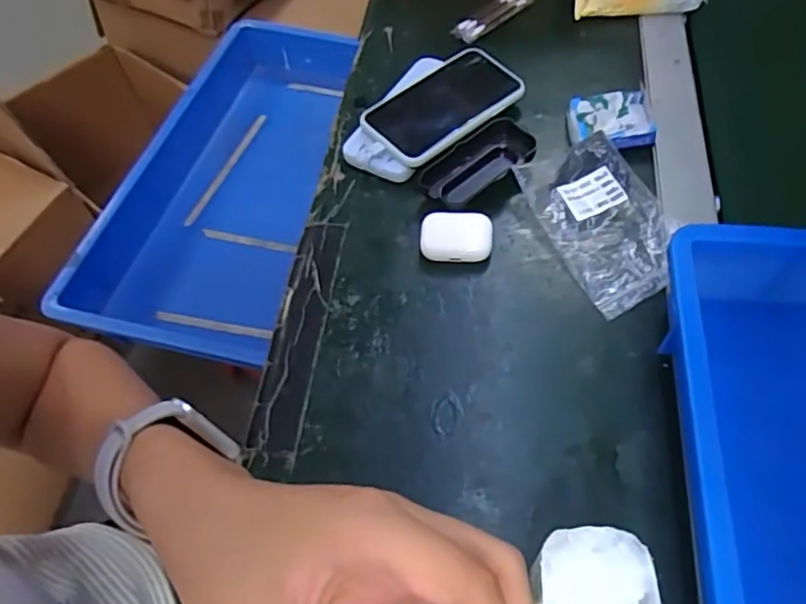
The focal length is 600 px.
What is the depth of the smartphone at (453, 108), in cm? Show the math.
Edges: (384, 146), (504, 65)
Physical size across the view ≈ 13.6 cm
Apparent size = √((504 − 384)² + (146 − 65)²) = 145 px
Depth = focal length × physical size ÷ apparent size = 600 × 13.6 ÷ 145 = 56.3 cm
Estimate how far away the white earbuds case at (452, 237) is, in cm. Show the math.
Edges: (419, 237), (493, 237)
Physical size across the view ≈ 6.2 cm
Apparent size = 493 − 419 = 74 px
Depth = focal length × physical size ÷ apparent size = 600 × 6.2 ÷ 74 = 50.3 cm
